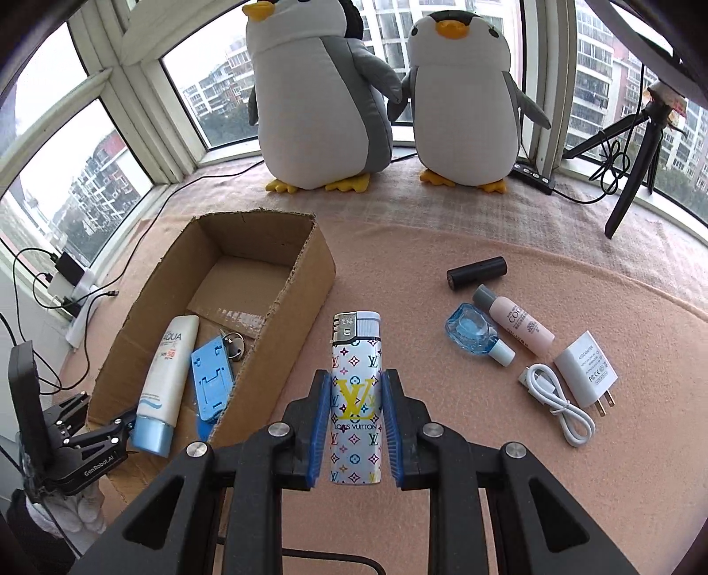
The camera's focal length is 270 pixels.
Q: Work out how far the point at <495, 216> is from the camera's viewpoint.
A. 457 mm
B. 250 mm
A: B.
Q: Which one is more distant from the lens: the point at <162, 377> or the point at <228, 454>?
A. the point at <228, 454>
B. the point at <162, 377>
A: B.
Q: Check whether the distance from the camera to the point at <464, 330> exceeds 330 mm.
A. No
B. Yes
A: A.
